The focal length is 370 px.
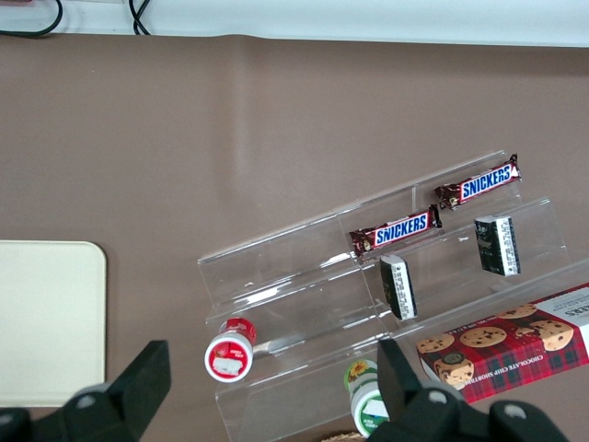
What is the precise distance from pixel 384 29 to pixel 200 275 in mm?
496

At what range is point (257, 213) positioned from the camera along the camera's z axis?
58.3cm

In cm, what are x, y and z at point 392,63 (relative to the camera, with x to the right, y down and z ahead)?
(15.0, -25.2, 59.4)

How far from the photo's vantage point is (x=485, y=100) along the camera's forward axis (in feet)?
1.962

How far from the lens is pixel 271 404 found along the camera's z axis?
499 millimetres

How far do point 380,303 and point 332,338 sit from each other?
0.311ft

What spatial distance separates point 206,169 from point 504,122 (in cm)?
48.9

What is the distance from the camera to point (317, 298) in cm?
58.5

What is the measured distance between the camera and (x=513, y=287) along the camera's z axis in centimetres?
53.5

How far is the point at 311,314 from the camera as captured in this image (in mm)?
588

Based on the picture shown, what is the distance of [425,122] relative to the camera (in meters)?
0.593

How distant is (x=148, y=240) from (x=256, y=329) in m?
0.221

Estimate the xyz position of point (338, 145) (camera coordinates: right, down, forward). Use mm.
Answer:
(61, -116, 587)

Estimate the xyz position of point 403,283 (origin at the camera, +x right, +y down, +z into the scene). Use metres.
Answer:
(0.123, 0.077, 0.435)

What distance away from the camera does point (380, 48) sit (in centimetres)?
59.6

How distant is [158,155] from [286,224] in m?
0.228

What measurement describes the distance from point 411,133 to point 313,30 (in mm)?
229

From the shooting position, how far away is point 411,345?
491mm
